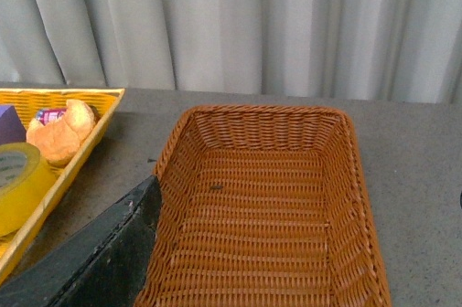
To center on the tape at <18, 176>, the arm must translate left.
The separation between the fingertips and the brown basket at <266, 228> measures 33.9 cm.
For the fingertips to be even with the tape at <18, 176>, the arm must advance 24.5 cm.
